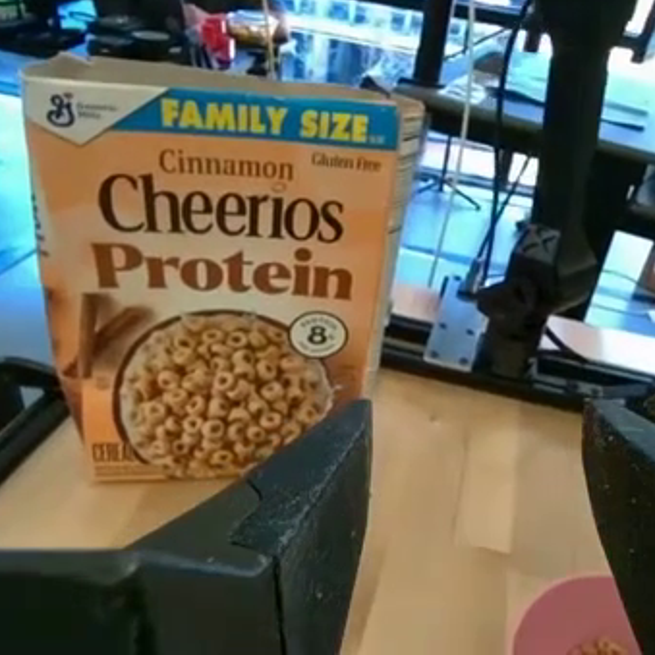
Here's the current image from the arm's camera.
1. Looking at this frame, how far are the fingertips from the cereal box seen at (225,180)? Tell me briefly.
About 0.305 metres straight-line.
